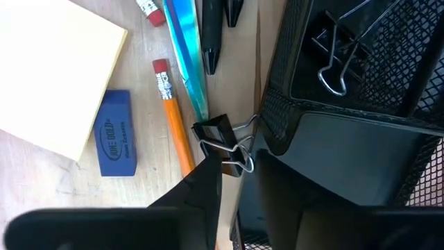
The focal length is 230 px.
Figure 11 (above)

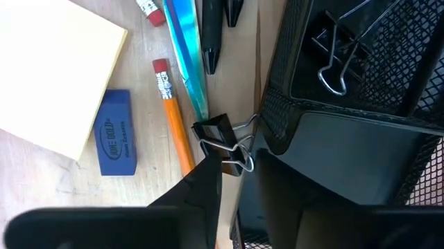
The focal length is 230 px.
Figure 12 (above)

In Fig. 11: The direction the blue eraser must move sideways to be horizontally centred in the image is right.
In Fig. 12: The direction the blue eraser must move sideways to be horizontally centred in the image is right.
